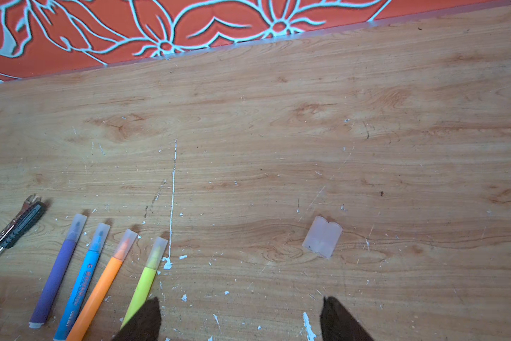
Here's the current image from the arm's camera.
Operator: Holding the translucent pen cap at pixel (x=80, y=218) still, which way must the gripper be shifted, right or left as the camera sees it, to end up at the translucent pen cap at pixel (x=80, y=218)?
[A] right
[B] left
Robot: [B] left
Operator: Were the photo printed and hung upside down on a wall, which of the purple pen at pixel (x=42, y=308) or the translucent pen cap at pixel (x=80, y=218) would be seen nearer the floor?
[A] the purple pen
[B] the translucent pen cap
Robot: [B] the translucent pen cap
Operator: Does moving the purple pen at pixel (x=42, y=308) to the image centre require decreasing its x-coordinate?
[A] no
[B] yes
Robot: [A] no
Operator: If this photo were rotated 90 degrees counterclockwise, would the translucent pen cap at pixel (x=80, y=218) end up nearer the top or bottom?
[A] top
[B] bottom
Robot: [B] bottom
